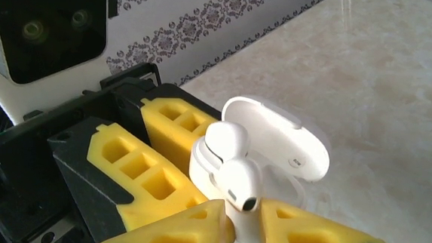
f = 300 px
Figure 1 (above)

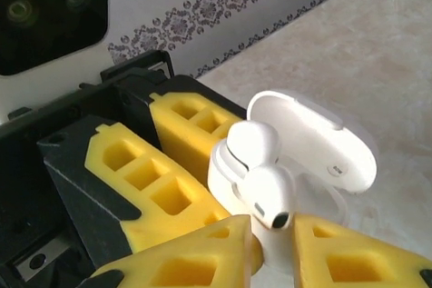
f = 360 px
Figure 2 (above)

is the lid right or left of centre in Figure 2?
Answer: Right
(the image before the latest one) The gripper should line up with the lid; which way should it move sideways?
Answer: Right
